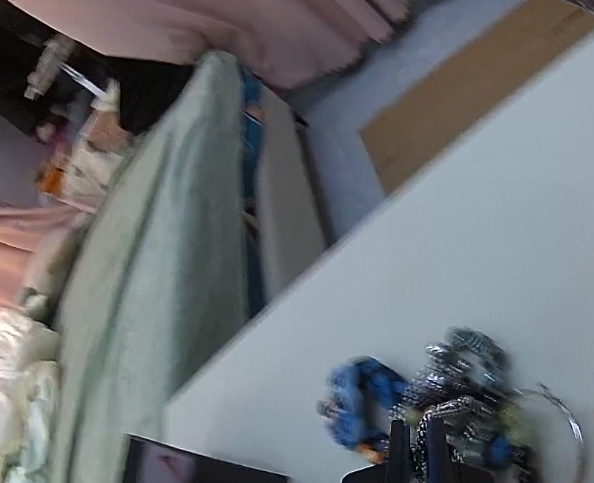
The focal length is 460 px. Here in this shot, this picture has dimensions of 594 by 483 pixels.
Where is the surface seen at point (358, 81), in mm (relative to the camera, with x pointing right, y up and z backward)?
(191, 566, -1541)

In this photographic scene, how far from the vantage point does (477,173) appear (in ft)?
0.727

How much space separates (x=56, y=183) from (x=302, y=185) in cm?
132.0

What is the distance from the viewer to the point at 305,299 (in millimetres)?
288

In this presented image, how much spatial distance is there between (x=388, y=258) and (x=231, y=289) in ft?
1.321

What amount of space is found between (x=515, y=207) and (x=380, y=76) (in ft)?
4.506

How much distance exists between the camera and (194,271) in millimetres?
590

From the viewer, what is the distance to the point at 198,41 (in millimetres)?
1402

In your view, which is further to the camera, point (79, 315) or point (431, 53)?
point (431, 53)

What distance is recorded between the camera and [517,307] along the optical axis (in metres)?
0.166

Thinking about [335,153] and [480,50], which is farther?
[335,153]

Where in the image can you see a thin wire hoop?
(570, 458)

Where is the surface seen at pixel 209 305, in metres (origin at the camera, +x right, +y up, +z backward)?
(-0.111, -0.076, -0.561)

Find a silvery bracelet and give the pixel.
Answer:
[450,409]

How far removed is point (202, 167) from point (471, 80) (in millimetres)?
691

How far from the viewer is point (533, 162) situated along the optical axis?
19.5cm

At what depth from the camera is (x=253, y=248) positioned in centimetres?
80.6

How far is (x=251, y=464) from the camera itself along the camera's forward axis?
0.831 ft

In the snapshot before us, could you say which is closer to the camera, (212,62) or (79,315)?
(79,315)
